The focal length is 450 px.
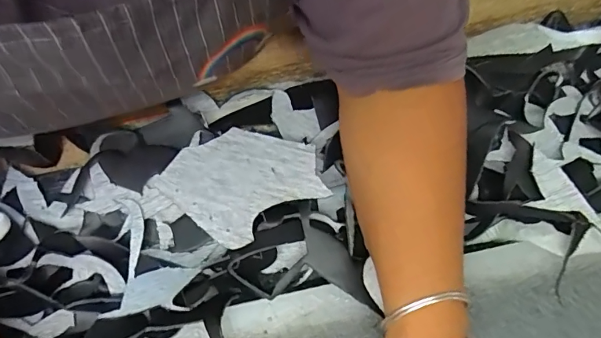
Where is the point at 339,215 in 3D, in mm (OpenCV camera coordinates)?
(34, 40, 384)

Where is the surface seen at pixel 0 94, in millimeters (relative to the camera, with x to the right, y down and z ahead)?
(-158, -39, 235)

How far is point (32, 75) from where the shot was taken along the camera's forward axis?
0.226m

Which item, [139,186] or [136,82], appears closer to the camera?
[136,82]

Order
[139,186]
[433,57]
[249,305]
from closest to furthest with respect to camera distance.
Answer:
1. [433,57]
2. [249,305]
3. [139,186]

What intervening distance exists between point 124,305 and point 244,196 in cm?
11.9

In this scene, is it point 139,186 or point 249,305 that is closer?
point 249,305

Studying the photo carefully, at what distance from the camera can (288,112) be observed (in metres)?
0.407

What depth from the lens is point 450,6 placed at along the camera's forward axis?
0.288 meters

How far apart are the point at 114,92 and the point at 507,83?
349mm

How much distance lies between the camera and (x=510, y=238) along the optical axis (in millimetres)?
383

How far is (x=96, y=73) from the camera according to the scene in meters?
0.233

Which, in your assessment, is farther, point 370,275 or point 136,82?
point 370,275

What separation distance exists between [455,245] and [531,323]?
0.101m

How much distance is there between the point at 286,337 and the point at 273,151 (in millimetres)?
148

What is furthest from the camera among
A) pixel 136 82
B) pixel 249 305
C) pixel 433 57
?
pixel 249 305

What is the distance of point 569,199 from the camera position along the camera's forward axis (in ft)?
1.171

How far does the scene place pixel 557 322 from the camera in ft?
1.133

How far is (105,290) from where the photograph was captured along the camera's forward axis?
0.369m

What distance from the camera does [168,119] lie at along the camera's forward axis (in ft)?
1.282

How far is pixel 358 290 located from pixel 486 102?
0.204 metres

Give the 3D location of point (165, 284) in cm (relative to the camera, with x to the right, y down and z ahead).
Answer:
(-10.6, 9.0, 34.9)

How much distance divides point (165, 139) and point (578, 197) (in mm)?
346
